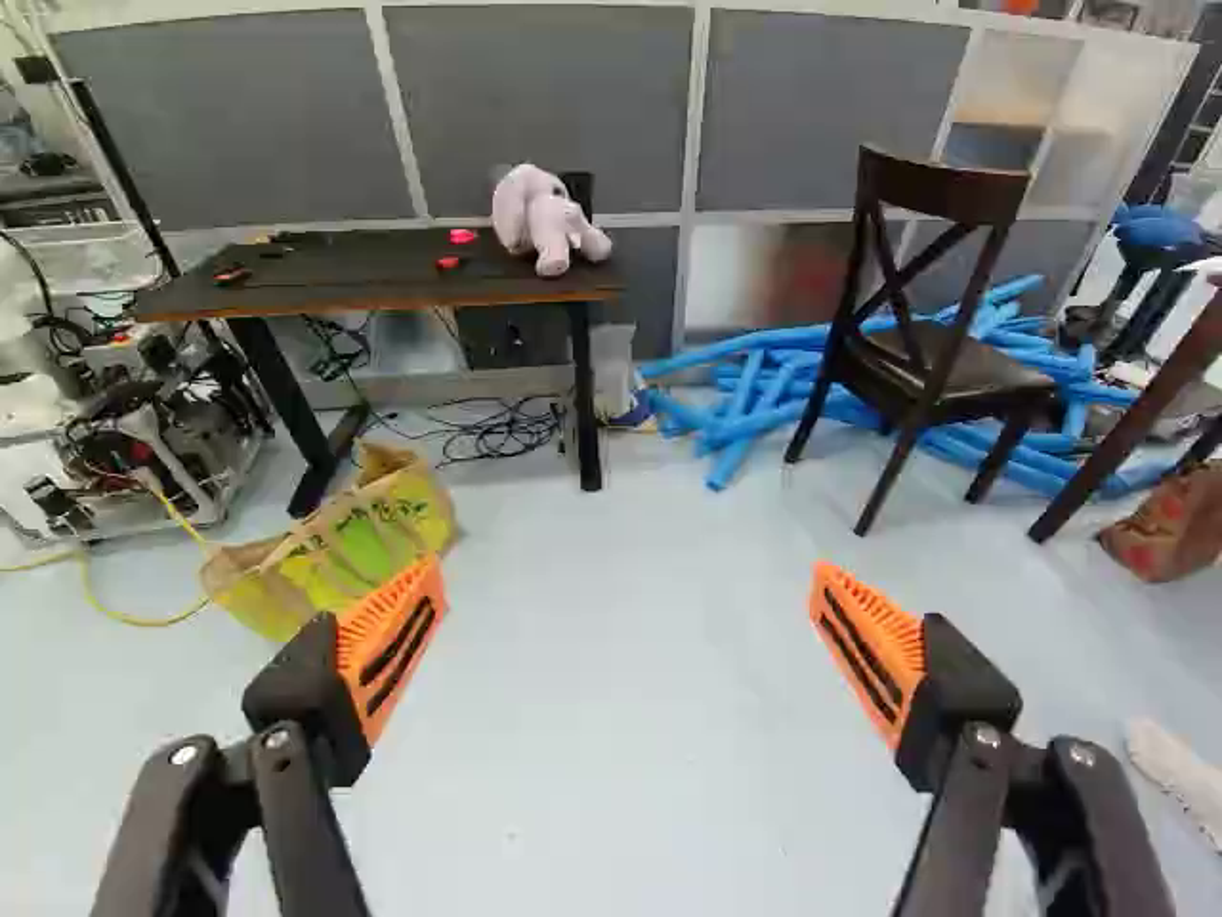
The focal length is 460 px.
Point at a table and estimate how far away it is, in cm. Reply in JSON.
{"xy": [363, 287], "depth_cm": 102.7}
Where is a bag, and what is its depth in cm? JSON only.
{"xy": [325, 564], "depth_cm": 99.3}
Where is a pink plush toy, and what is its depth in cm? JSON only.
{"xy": [548, 220], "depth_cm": 105.2}
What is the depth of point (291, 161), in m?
1.300
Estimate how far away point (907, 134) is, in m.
1.413
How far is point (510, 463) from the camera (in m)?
1.557
